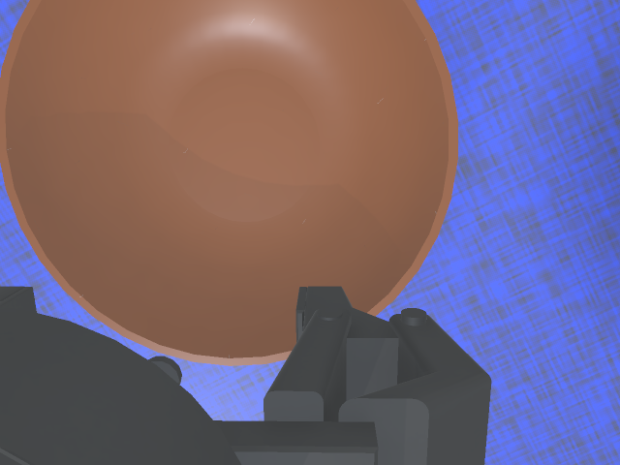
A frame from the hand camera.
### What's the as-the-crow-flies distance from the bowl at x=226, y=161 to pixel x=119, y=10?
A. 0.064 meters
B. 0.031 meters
A

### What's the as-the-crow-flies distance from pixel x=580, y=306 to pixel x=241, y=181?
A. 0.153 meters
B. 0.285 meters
A

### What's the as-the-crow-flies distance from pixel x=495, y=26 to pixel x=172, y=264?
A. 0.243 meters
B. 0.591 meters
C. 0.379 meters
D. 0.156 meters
D

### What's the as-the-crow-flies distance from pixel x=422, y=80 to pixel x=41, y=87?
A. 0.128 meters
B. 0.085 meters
A

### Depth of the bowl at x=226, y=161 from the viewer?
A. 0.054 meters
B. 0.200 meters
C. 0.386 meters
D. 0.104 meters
B

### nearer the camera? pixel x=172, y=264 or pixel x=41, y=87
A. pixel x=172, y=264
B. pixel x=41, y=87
B

